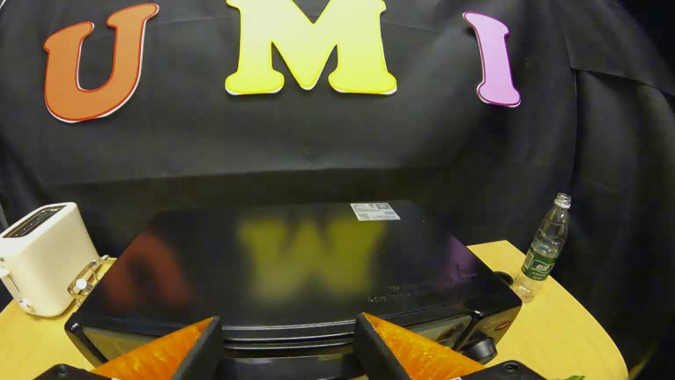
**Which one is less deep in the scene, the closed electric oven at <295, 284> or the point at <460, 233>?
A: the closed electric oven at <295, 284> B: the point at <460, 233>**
A

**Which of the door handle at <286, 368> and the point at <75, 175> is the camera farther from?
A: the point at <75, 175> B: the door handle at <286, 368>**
A

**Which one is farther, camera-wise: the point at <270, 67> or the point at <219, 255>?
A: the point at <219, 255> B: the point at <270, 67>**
B

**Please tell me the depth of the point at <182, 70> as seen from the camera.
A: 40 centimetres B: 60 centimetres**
A

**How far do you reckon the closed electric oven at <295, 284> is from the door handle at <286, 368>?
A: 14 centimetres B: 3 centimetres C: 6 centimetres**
C

